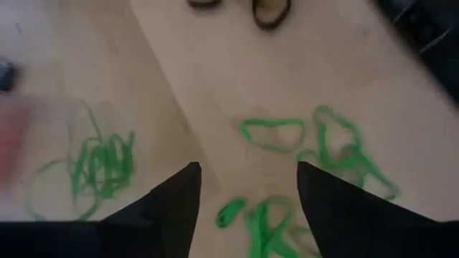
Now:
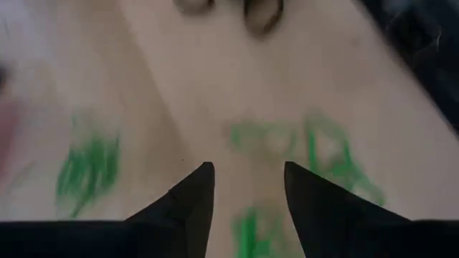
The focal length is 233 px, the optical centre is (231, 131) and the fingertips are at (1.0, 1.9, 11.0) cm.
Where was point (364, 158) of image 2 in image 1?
[376, 150]
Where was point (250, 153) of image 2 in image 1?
[261, 146]
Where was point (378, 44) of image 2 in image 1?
[386, 38]
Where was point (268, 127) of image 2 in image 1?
[278, 120]
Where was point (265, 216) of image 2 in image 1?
[277, 209]
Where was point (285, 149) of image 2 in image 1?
[296, 142]
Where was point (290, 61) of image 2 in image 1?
[299, 56]
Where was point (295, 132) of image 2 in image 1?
[305, 124]
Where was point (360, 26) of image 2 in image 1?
[368, 20]
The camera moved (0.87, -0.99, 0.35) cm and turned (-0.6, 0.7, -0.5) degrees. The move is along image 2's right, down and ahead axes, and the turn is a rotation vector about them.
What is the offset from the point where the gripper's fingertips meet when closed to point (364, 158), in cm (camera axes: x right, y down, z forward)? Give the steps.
Match in image 1: (376, 150)
Lens distortion: small
Corrected for the turn = (376, 150) rotated by (0.6, -0.7, 0.5) degrees = (372, 149)
Disparity in y = 149 − 158 = -9 px, too small to triangulate
Estimated depth ≈ 23.5 cm
Right of the camera ≈ 13.6 cm
Down from the camera ≈ 2.8 cm
Offset = (right, down, depth) − fingertips = (13.6, 2.8, 23.5) − (1.0, 1.9, 11.0) = (12.6, 0.9, 12.5) cm
If I closed now, would that point be between the fingertips? no
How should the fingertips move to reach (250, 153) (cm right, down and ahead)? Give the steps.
Match in image 1: (261, 146)
Lens distortion: small
Corrected for the turn = (261, 146) rotated by (0.6, -0.7, 0.5) degrees = (258, 144)
Disparity in y = 144 − 153 = -9 px, too small to triangulate
Estimated depth ≈ 25.6 cm
Right of the camera = (x − centre x) × depth / focal length = (250 − 231) × 25.6 / 233 = 2.1 cm
Down from the camera = (y − centre y) × depth / focal length = (153 − 131) × 25.6 / 233 = 2.4 cm
Offset = (right, down, depth) − fingertips = (2.1, 2.4, 25.6) − (1.0, 1.9, 11.0) = (1.1, 0.5, 14.6) cm
If I closed now, would that point be between the fingertips? no
